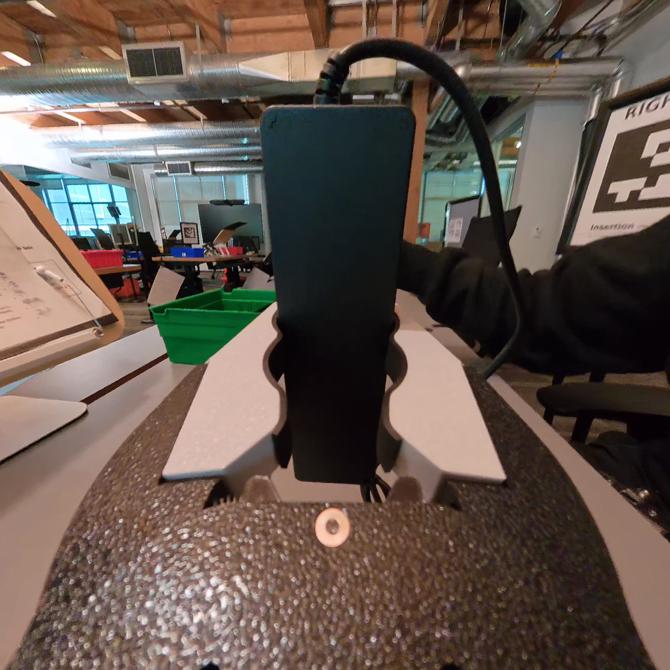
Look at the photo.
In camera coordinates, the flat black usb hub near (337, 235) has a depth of 9.6cm.
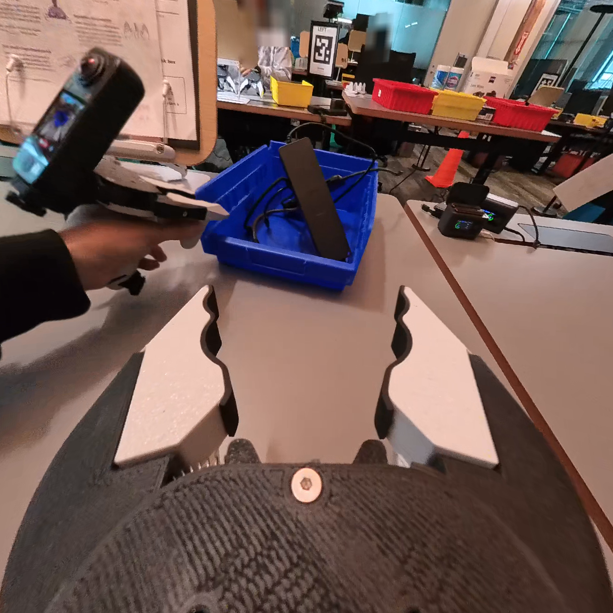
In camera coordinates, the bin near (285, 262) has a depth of 32.8cm.
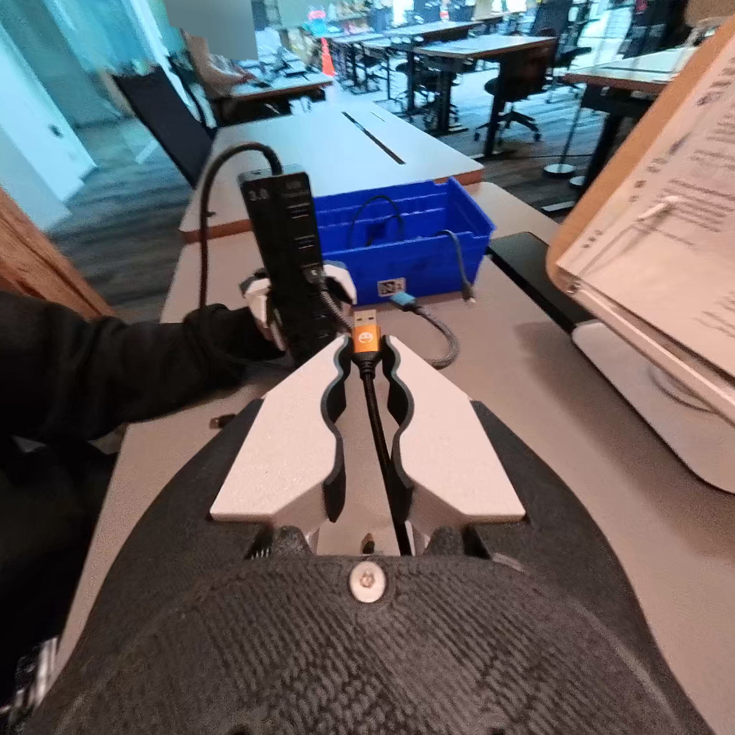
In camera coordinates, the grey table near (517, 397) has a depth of 35.7cm.
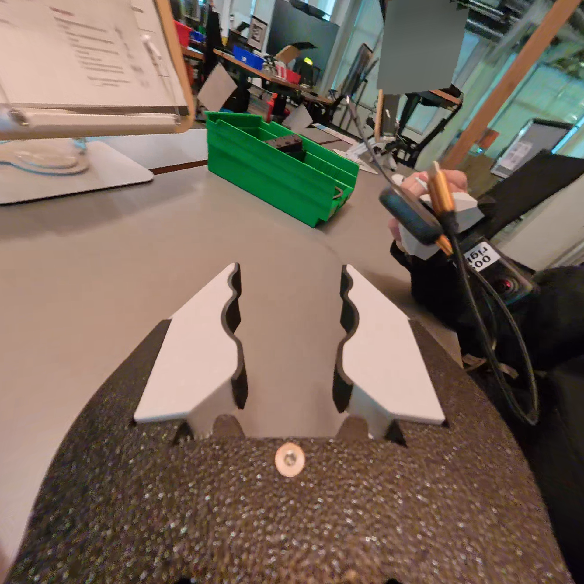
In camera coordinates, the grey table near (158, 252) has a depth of 30.3cm.
